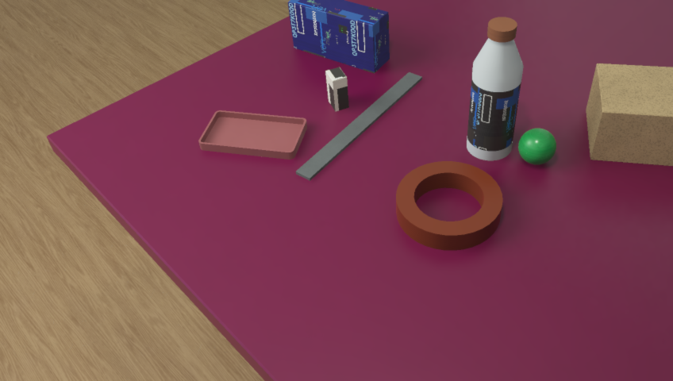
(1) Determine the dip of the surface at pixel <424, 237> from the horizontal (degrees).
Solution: 90°
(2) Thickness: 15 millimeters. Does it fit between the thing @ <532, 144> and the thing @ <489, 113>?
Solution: No
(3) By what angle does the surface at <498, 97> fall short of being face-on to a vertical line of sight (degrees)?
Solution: 90°
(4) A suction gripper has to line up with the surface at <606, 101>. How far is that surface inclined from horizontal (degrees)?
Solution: 1°
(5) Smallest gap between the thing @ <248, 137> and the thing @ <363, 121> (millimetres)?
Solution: 21 millimeters
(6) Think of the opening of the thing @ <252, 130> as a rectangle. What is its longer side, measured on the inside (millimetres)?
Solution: 122 millimeters
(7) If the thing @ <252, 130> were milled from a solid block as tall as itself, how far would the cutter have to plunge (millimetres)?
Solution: 9 millimeters
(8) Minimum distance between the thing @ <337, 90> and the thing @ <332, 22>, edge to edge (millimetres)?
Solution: 70 millimeters
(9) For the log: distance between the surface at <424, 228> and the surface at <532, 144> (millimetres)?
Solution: 174 millimeters
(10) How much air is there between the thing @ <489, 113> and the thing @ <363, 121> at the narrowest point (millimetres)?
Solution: 119 millimeters
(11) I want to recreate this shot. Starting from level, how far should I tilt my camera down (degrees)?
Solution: 44°
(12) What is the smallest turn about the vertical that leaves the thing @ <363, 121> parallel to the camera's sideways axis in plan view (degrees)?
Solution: 52°
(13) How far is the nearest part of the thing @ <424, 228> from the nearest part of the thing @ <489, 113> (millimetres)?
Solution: 40 millimeters
